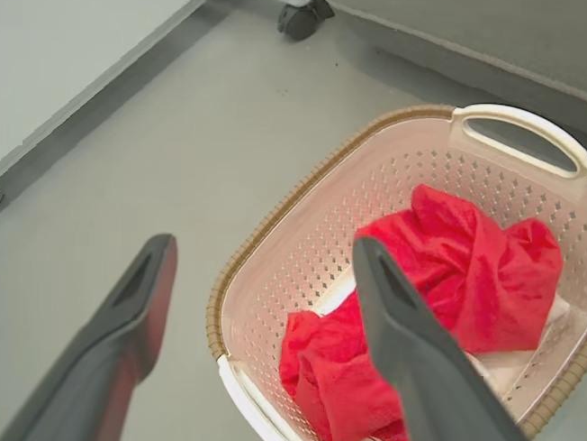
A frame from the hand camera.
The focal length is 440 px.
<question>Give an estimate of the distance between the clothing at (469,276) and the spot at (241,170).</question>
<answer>around 37 cm</answer>
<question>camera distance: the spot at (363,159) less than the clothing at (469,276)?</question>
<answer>nope</answer>
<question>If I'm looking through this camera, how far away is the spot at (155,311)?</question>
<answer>around 9 cm</answer>
